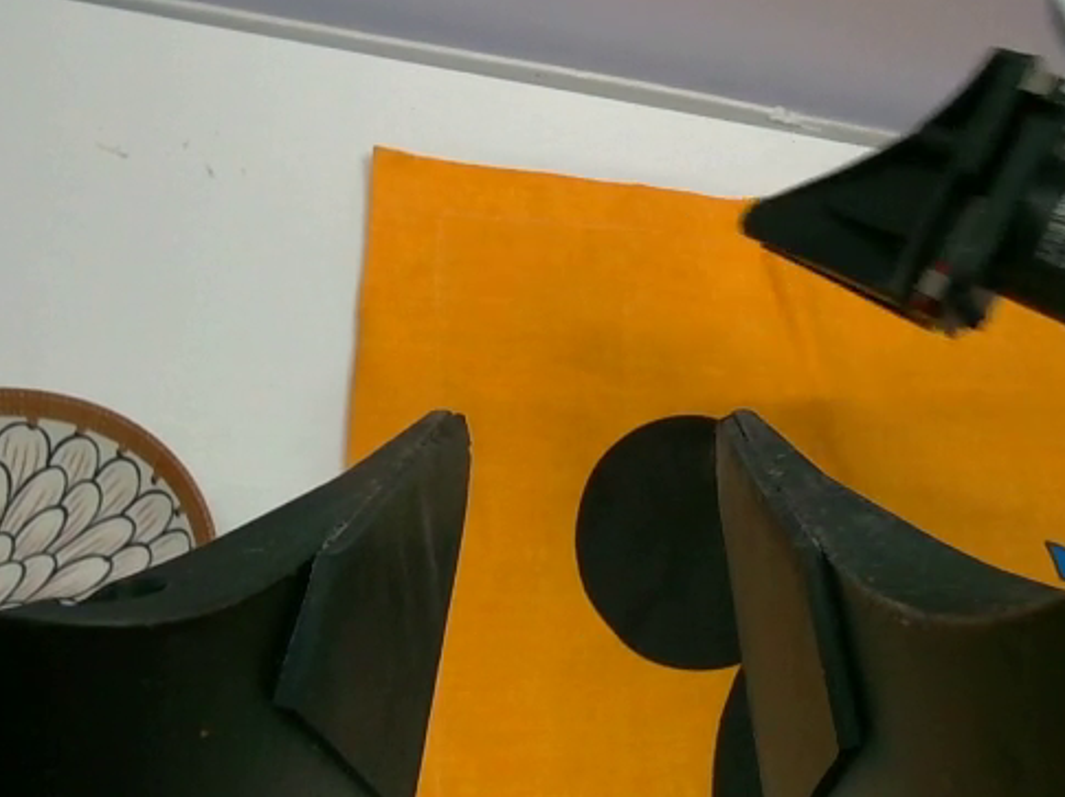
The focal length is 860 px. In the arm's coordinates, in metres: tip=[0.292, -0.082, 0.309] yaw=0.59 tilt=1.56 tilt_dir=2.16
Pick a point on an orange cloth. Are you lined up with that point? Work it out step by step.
Orange cloth: at (556, 299)
Going straight down, the gripper lands at: (433, 771)
Error right in the image ≈ 0.040 m
Error up in the image ≈ 0.270 m
Image right, in the arm's axes = (cos(yaw), sin(yaw)) = (cos(0.59), sin(0.59)) = (0.831, 0.556)
Image up, in the arm's axes = (-sin(yaw), cos(yaw)) = (-0.556, 0.831)
Move = error right × image right + error up × image up = 0.040 × (0.831, 0.556) + 0.270 × (-0.556, 0.831) = (-0.117, 0.247) m
New position = tip + move = (0.292, -0.082) + (-0.117, 0.247) = (0.175, 0.165) m
Length of the move = √((-0.117)² + 0.247²) = 0.273 m
Lined up (within 0.02 m)? 0.273 ≥ 0.02, so no
